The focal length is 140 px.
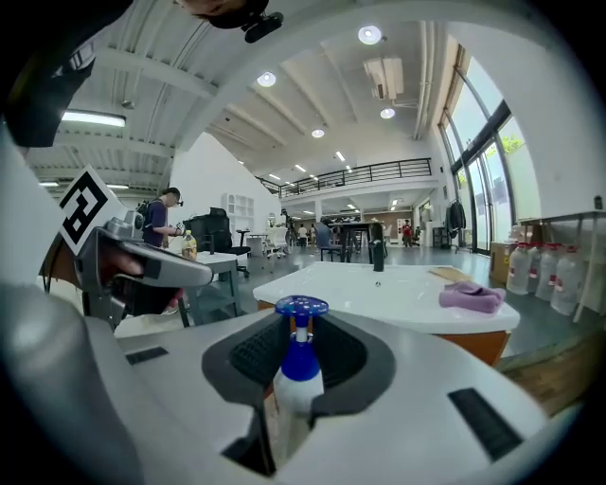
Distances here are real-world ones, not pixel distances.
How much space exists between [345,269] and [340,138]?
308.56 inches

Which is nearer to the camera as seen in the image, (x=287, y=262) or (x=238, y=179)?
(x=287, y=262)

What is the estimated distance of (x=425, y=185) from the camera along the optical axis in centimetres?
430.0

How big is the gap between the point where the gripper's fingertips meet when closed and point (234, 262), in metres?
1.086

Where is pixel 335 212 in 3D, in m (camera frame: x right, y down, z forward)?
(1.612, -1.398, 7.124)

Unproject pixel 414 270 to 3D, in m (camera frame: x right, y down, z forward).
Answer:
(0.411, 0.114, 0.449)

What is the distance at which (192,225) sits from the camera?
88.33 inches

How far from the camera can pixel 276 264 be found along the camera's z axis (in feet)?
10.012

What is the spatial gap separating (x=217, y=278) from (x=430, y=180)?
23.329 feet

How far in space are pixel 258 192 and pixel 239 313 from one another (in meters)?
4.565

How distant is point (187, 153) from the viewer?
7.571 feet

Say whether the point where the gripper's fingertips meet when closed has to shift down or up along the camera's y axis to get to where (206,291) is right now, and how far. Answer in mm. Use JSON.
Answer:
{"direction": "down", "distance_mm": 434}

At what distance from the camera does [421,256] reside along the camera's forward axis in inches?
117.28

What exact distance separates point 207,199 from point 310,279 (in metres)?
3.658

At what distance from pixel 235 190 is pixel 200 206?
135.1 centimetres

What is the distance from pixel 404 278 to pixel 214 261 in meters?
1.093

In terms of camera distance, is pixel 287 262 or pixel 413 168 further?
pixel 413 168

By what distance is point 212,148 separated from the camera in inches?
121.75

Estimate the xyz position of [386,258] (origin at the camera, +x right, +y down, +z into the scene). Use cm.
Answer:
(199.1, 43.8, 314.3)

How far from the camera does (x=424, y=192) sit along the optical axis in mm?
4959

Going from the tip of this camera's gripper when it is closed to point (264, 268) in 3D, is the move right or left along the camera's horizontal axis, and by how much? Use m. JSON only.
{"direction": "left", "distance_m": 0.770}

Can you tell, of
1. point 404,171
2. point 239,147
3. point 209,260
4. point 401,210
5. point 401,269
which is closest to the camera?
point 401,269

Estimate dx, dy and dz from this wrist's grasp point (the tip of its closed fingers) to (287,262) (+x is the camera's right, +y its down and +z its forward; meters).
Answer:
(-0.374, 0.468, 3.091)

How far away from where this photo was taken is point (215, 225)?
2.195 meters

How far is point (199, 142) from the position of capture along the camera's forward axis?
8.635 ft

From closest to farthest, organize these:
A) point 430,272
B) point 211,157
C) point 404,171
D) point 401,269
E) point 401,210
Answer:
1. point 430,272
2. point 401,269
3. point 211,157
4. point 404,171
5. point 401,210
